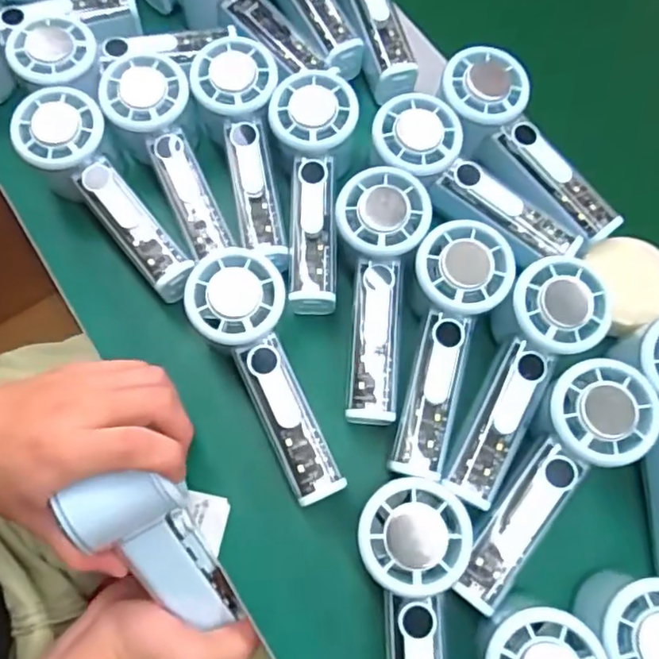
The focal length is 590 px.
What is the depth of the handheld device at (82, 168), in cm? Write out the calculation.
Edges: (26, 97), (194, 266)
Real size ≈ 16.1 cm
Apparent size = √((194 - 26)² + (266 - 97)²) = 238 px
Depth = focal length · real size / apparent size = 590 · 16.1 / 238 = 39.9 cm
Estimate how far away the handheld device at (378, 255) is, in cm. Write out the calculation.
Edges: (383, 167), (383, 424)
Real size ≈ 15.9 cm
Apparent size = 424 - 167 = 257 px
Depth = focal length · real size / apparent size = 590 · 15.9 / 257 = 36.5 cm
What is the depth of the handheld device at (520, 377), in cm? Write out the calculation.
Edges: (587, 267), (442, 483)
Real size ≈ 15.3 cm
Apparent size = √((587 - 442)² + (483 - 267)²) = 260 px
Depth = focal length · real size / apparent size = 590 · 15.3 / 260 = 34.7 cm
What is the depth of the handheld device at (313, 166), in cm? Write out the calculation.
Edges: (313, 70), (313, 315)
Real size ≈ 16.0 cm
Apparent size = 315 - 70 = 245 px
Depth = focal length · real size / apparent size = 590 · 16.0 / 245 = 38.5 cm
